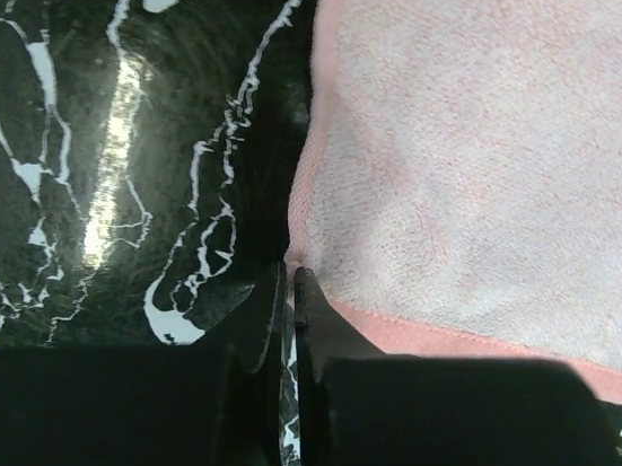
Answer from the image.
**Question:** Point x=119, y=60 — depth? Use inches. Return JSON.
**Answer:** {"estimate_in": 4.8}

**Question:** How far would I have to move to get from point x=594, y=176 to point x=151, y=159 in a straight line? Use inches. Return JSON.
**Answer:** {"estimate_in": 5.9}

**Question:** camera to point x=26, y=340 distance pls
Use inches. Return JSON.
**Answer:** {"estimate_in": 5.8}

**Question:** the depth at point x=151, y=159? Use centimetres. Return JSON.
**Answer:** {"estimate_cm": 13.3}

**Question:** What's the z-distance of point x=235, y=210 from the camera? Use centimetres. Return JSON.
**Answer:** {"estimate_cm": 14.3}

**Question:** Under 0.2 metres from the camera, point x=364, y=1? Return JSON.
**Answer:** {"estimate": true}

